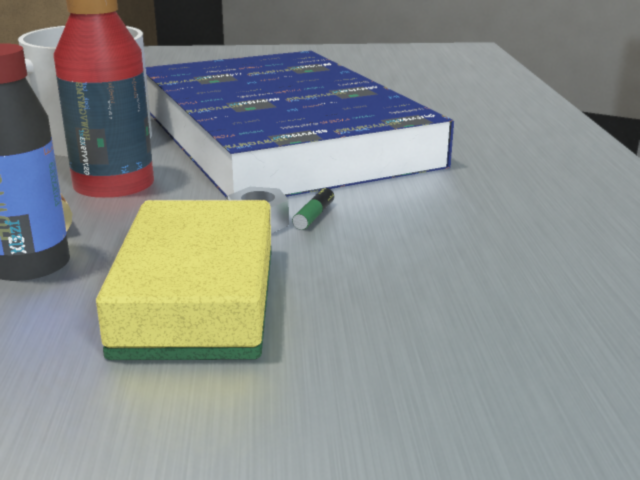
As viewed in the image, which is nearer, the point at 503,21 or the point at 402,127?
the point at 402,127

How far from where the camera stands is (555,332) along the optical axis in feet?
1.195

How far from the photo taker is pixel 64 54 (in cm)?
47.3

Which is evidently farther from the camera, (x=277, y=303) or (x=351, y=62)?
(x=351, y=62)

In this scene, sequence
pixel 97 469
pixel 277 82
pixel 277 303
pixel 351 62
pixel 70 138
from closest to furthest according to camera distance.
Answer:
1. pixel 97 469
2. pixel 277 303
3. pixel 70 138
4. pixel 277 82
5. pixel 351 62

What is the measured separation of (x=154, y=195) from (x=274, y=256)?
120 mm

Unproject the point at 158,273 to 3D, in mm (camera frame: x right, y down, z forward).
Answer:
(-72, 15, 349)

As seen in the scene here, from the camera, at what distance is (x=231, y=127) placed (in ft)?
1.721

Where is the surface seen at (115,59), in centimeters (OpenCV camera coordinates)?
(-12.4, -10.9, 47.3)

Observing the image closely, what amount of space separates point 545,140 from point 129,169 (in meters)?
0.320

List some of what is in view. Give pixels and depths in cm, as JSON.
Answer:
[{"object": "bottle", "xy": [103, 102], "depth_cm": 48.0}, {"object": "battery", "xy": [313, 208], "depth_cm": 46.9}]

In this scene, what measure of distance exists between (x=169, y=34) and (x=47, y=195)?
398.4 cm

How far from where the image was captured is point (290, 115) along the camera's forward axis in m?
0.549

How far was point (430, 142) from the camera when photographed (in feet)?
1.782

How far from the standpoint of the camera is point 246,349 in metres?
0.341

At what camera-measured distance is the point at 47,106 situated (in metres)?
0.564

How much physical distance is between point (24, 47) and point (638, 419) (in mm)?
465

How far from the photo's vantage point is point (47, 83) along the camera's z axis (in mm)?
555
